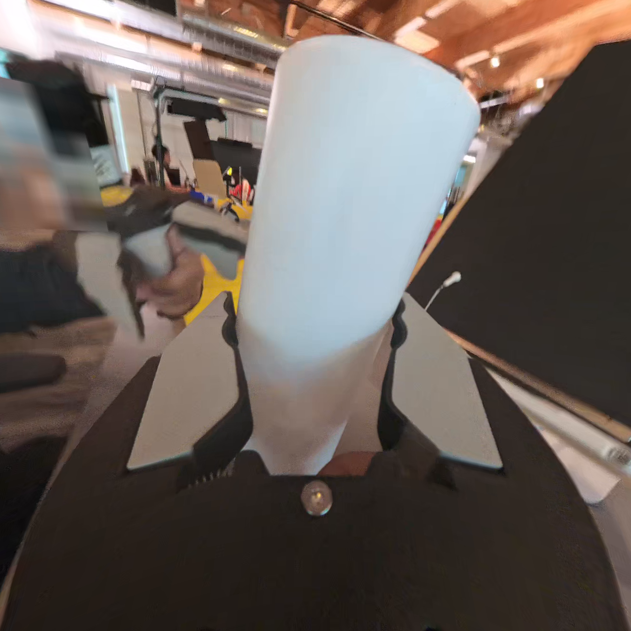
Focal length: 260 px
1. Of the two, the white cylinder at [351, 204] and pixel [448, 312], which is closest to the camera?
the white cylinder at [351, 204]
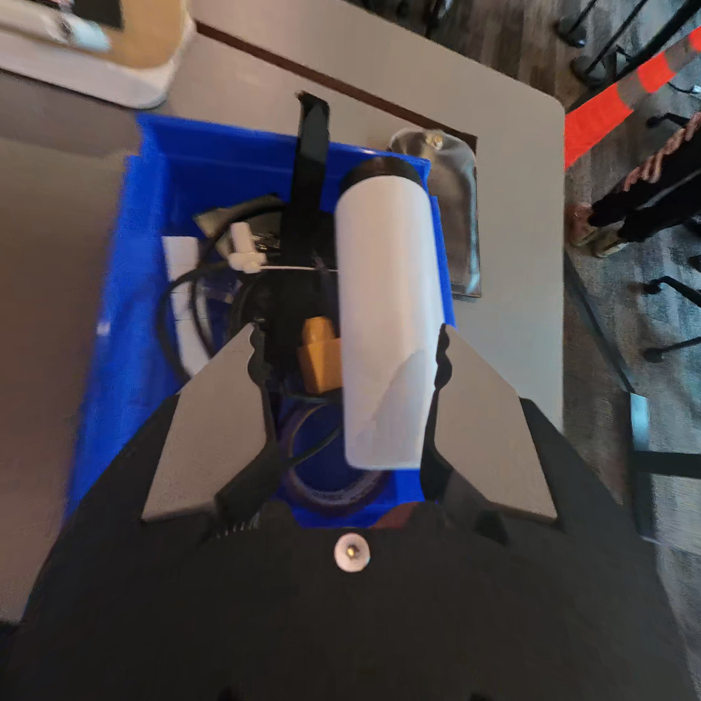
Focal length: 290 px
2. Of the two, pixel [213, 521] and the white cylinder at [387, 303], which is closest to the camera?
pixel [213, 521]
